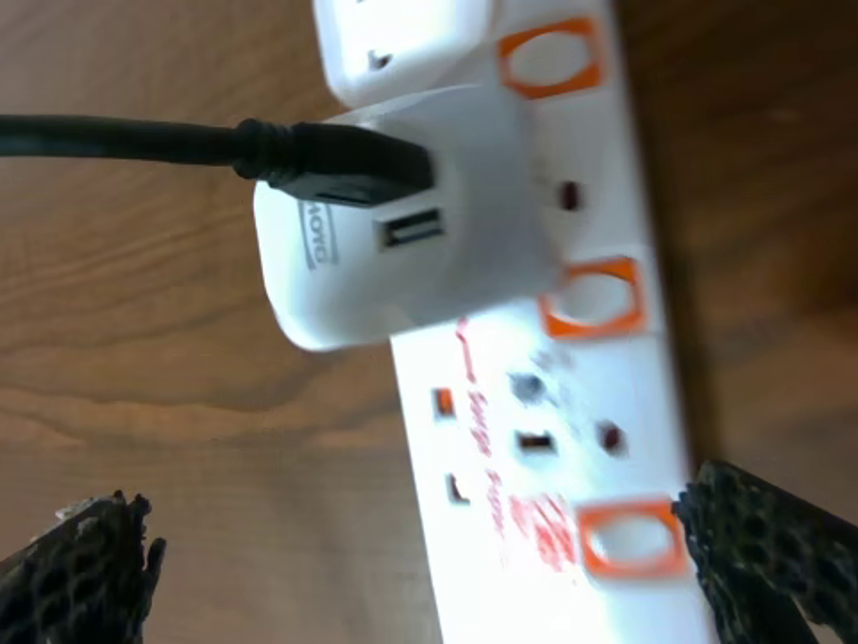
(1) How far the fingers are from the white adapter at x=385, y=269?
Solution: 5.1 cm
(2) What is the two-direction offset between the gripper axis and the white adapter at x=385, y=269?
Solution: 0.2 cm left / 3.1 cm up
